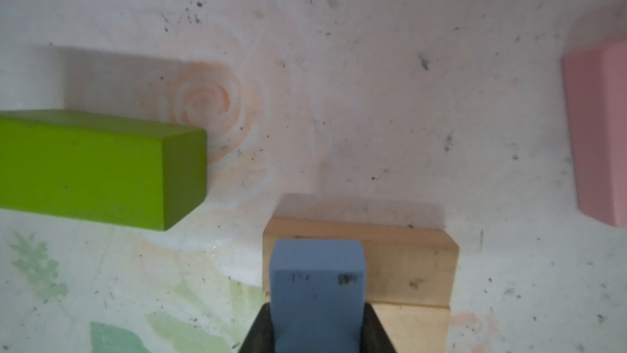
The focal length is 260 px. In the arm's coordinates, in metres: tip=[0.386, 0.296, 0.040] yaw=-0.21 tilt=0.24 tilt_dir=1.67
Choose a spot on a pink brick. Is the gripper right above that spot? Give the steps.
Pink brick: at (624, 176)
Spot straight below the gripper: (313, 318)
Error right in the picture ≈ 0.106 m
Error up in the picture ≈ 0.048 m
Picture right, in the arm's axes = (cos(yaw), sin(yaw)) = (cos(-0.21), sin(-0.21)) = (0.978, -0.208)
Picture up, in the arm's axes = (-sin(yaw), cos(yaw)) = (0.208, 0.978)
Move = error right · picture right + error up · picture up = 0.106 · (0.978, -0.208) + 0.048 · (0.208, 0.978) = (0.114, 0.025) m
New position = tip + move = (0.386, 0.296) + (0.114, 0.025) = (0.500, 0.321) m
Distance to move = √(0.114² + 0.025²) = 0.117 m
Lined up (within 0.02 m)? 0.117 ≥ 0.02, so no
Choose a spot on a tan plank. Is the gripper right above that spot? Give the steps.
Tan plank: at (410, 256)
Spot straight below the gripper: (313, 318)
Error right in the picture ≈ 0.036 m
Error up in the picture ≈ 0.018 m
Picture right, in the arm's axes = (cos(yaw), sin(yaw)) = (cos(-0.21), sin(-0.21)) = (0.978, -0.208)
Picture up, in the arm's axes = (-sin(yaw), cos(yaw)) = (0.208, 0.978)
Move = error right · picture right + error up · picture up = 0.036 · (0.978, -0.208) + 0.018 · (0.208, 0.978) = (0.039, 0.010) m
New position = tip + move = (0.386, 0.296) + (0.039, 0.010) = (0.425, 0.306) m
Distance to move = √(0.039² + 0.010²) = 0.040 m
Lined up (within 0.02 m)? 0.040 ≥ 0.02, so no
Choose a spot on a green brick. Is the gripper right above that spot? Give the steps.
Green brick: at (88, 166)
Spot straight below the gripper: (313, 318)
Error right in the picture ≈ -0.069 m
Error up in the picture ≈ 0.054 m
Picture right, in the arm's axes = (cos(yaw), sin(yaw)) = (cos(-0.21), sin(-0.21)) = (0.978, -0.208)
Picture up, in the arm's axes = (-sin(yaw), cos(yaw)) = (0.208, 0.978)
Move = error right · picture right + error up · picture up = -0.069 · (0.978, -0.208) + 0.054 · (0.208, 0.978) = (-0.056, 0.067) m
New position = tip + move = (0.386, 0.296) + (-0.056, 0.067) = (0.330, 0.363) m
Distance to move = √((-0.056)² + 0.067²) = 0.087 m
Lined up (within 0.02 m)? 0.087 ≥ 0.02, so no
